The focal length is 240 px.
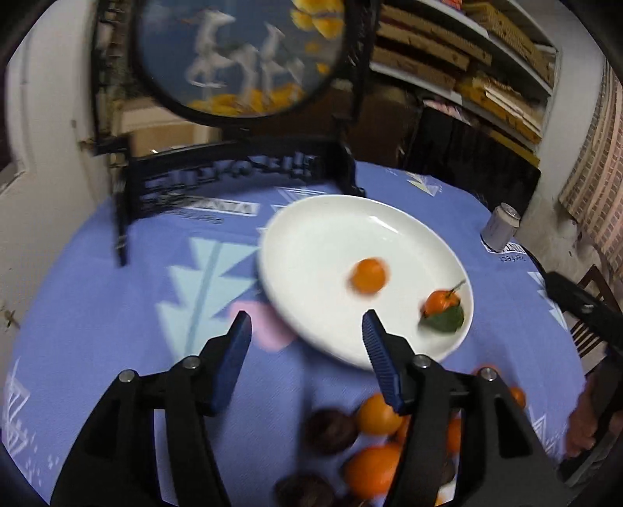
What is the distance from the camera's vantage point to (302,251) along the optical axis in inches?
10.98

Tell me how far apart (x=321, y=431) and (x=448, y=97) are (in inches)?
52.41

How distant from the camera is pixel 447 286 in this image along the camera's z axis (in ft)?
0.877

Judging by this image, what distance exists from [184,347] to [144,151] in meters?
1.197

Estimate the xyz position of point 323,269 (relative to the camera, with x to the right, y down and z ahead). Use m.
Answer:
(0.017, 0.016, 0.268)

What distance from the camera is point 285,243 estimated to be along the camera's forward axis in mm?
271

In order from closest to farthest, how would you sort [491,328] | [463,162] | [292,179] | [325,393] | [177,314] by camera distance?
[325,393], [177,314], [491,328], [292,179], [463,162]

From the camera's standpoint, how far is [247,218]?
320mm

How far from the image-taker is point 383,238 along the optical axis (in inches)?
12.89

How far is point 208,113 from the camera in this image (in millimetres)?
242

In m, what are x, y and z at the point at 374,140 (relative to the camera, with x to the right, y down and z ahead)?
(0.306, -0.529, 0.996)

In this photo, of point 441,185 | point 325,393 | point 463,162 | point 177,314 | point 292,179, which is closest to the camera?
point 325,393

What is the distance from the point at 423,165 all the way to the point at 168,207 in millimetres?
1062

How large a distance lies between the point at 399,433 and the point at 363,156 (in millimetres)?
1108

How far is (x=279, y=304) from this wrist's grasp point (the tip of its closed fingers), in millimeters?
64

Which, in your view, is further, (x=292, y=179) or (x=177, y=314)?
(x=292, y=179)

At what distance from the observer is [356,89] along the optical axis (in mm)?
322

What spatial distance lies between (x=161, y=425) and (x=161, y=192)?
28.3cm

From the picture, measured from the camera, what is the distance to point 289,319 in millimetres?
183

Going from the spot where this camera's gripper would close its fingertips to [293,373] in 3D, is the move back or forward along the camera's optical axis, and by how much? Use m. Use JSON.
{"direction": "forward", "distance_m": 0.053}

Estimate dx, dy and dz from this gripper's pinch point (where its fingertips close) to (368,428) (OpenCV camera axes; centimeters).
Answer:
(4.4, 9.0, 0.5)

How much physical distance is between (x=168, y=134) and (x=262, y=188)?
0.903 meters

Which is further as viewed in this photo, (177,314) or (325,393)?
(177,314)

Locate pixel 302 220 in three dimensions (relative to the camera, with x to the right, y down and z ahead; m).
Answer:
(-0.008, -0.042, 0.302)

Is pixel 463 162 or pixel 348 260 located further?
pixel 463 162

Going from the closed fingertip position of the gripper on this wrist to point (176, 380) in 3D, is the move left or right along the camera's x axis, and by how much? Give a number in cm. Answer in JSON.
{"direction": "left", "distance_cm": 4.3}

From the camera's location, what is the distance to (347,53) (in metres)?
0.262
